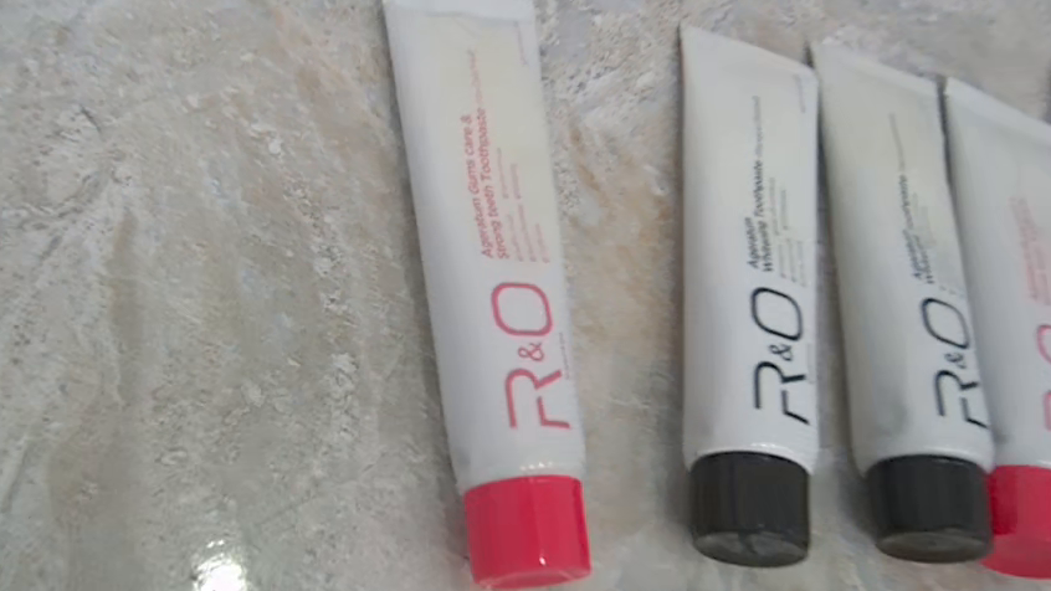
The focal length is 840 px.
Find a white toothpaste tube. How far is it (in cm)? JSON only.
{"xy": [750, 97], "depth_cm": 26.0}
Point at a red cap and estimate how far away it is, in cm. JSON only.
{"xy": [527, 520], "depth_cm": 17.8}
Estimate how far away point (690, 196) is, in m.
0.25
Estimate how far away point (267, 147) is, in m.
0.22
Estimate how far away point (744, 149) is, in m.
0.25
